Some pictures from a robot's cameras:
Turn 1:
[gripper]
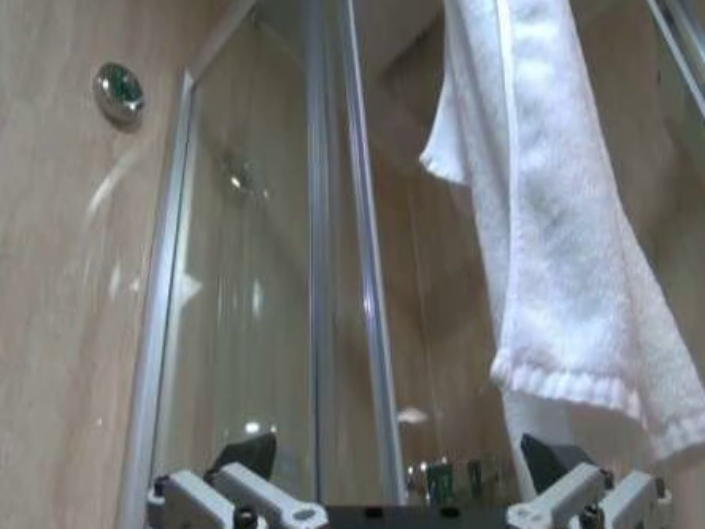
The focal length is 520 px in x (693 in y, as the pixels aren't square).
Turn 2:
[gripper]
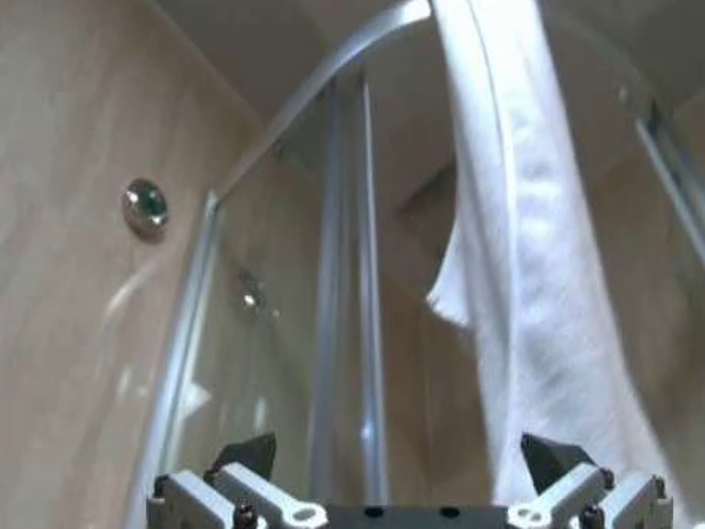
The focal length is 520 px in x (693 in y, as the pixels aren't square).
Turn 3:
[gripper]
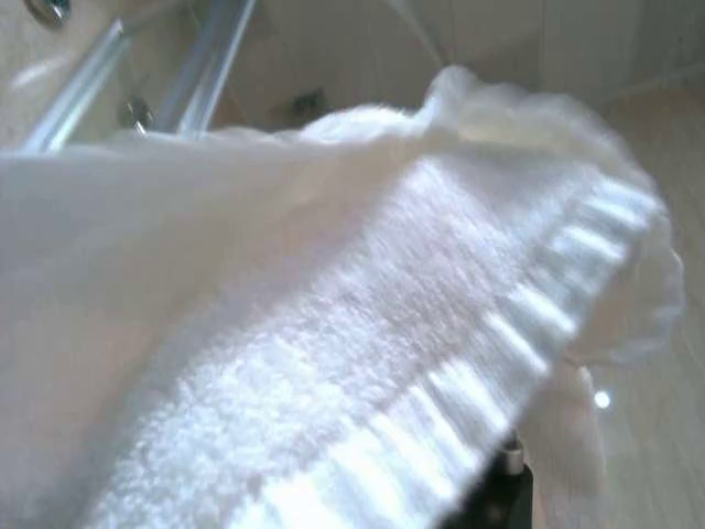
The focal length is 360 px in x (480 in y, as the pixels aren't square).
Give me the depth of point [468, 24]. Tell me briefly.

1267 mm.

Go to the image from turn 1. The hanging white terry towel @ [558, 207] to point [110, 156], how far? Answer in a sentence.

The distance is about 839 mm.

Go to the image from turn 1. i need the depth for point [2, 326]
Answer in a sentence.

The camera is 723 mm from point [2, 326].

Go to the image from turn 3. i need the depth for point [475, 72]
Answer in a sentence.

Point [475, 72] sits about 1361 mm away.

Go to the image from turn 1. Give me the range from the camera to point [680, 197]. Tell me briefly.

Maybe 1194 mm.

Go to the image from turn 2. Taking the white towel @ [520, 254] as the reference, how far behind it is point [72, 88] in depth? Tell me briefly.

Approximately 603 mm.

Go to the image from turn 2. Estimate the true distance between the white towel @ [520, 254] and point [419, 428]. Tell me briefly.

Approximately 1192 mm.

